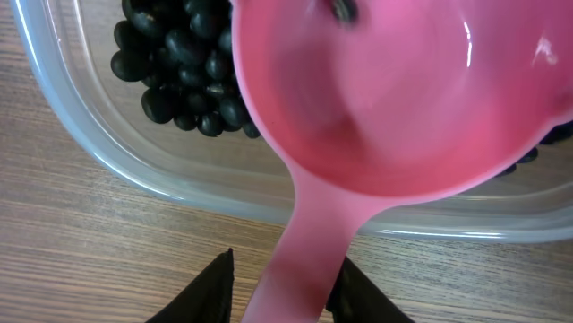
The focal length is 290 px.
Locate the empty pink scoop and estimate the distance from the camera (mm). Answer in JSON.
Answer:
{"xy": [376, 107], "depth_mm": 84}

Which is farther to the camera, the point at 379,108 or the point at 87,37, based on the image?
the point at 87,37

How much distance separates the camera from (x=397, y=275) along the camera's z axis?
177 mm

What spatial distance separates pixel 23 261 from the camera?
0.653ft

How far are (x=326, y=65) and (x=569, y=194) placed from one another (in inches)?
6.15

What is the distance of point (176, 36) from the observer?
79mm

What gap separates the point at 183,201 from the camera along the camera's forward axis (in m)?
0.169

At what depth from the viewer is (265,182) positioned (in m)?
0.160

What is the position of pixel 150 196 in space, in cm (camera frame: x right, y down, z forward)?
(-7.8, 2.1, 17.0)

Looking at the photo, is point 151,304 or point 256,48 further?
point 151,304

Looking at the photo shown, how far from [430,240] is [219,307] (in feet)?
0.442

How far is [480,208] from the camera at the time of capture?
0.158 metres

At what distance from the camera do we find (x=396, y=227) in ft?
0.540

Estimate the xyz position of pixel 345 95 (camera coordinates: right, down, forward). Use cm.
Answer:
(1.8, -1.9, 8.4)

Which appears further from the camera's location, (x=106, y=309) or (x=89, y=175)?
(x=106, y=309)

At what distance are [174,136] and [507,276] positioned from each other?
0.208m

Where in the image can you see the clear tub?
[98, 153]

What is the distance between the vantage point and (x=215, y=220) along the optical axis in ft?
0.565

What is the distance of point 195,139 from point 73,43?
73 millimetres
